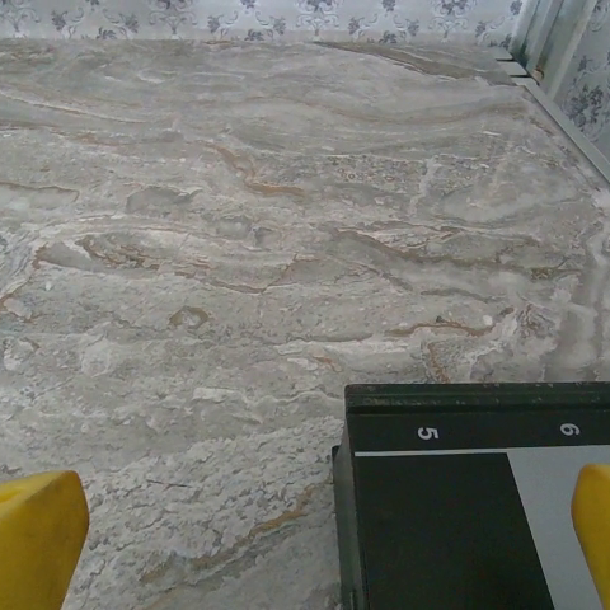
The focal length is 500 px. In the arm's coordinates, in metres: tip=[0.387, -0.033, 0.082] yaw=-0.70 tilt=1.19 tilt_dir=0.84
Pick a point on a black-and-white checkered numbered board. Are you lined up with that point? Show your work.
Black-and-white checkered numbered board: at (489, 510)
Going straight down, the gripper lands at: (314, 584)
Gap right in the picture ≈ 0.040 m
Gap up in the picture ≈ 0.007 m
Picture right, in the arm's axes = (cos(yaw), sin(yaw)) = (cos(-0.70), sin(-0.70)) = (0.765, -0.644)
Picture up, in the arm's axes = (-sin(yaw), cos(yaw)) = (0.644, 0.765)
Move = gap right × picture right + gap up × picture up = 0.040 × (0.765, -0.644) + 0.007 × (0.644, 0.765) = (0.035, -0.020) m
Target = tip + move = (0.387, -0.033) + (0.035, -0.020) = (0.422, -0.053) m
Length of the move = √(0.035² + (-0.020)²) = 0.040 m
Lined up (within 0.02 m)? 0.040 ≥ 0.02, so no
